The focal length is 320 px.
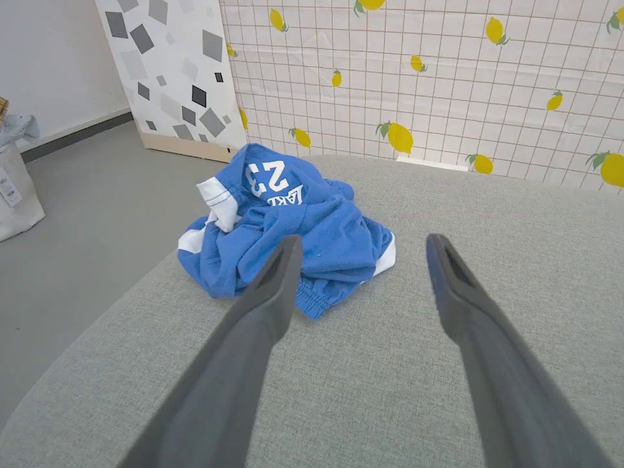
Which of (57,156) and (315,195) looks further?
(57,156)

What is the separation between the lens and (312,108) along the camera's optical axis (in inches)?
39.78

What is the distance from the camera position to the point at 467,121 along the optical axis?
823mm

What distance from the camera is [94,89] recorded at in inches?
62.99

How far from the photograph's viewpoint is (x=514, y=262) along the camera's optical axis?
0.274 m

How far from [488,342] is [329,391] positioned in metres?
0.170

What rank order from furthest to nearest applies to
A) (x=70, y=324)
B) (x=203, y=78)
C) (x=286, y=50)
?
(x=203, y=78) → (x=286, y=50) → (x=70, y=324)

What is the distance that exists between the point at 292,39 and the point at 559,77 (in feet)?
2.343

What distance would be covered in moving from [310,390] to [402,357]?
0.220 feet

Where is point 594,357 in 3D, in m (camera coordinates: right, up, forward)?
(0.198, -0.088, 0.199)

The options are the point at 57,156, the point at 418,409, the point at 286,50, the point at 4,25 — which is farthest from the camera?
the point at 57,156

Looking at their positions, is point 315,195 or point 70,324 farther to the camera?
point 70,324

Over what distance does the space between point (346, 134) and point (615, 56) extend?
2.322 feet

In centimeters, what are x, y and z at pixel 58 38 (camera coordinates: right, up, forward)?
(-108.1, 83.6, 140.3)

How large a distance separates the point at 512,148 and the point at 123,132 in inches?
69.75

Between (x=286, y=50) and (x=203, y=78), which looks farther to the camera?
(x=203, y=78)

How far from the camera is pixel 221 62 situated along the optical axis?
3.431 feet

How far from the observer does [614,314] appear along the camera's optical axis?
0.219 m

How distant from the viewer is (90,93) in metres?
1.588

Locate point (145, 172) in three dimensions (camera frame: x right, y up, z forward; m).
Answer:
(-0.655, 0.246, 1.325)

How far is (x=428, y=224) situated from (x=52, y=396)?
1.173 ft

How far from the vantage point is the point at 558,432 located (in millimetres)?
47

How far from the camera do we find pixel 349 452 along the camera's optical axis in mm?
186
